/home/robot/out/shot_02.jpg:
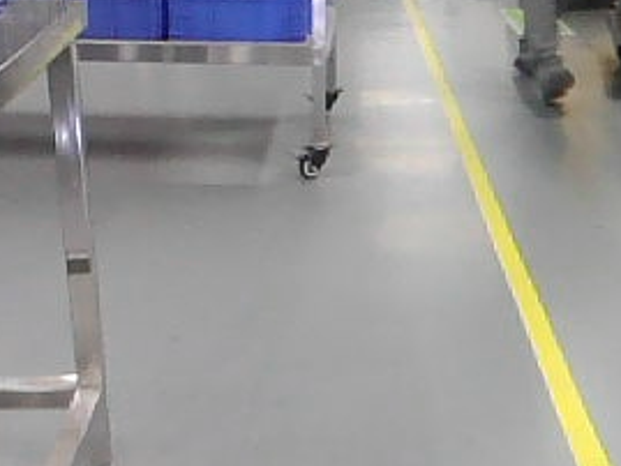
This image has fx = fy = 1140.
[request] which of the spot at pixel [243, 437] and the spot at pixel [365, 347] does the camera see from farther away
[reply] the spot at pixel [365, 347]
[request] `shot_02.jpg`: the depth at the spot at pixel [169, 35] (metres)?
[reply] 3.38 m
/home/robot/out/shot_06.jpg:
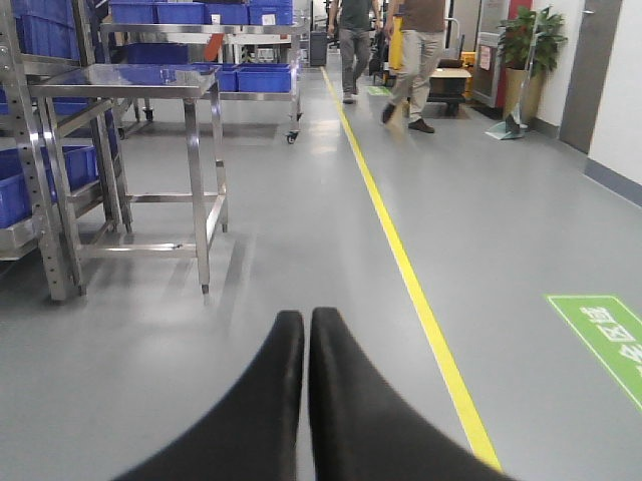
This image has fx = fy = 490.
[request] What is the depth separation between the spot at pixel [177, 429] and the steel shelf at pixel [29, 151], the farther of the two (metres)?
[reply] 0.26 m
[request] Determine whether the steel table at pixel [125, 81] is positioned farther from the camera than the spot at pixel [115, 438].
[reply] yep
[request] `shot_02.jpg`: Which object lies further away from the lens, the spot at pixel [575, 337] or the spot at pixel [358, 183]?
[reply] the spot at pixel [358, 183]
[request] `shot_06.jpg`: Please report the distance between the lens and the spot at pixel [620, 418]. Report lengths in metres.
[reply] 1.36 m
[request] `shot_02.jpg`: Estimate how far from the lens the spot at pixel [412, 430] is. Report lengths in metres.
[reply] 1.96 m
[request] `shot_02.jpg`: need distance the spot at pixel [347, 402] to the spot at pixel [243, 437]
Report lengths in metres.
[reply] 0.22 m
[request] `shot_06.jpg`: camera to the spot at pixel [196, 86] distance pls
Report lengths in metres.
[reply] 1.62 m
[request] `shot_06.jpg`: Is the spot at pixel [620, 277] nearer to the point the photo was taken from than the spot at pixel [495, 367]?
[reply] nope
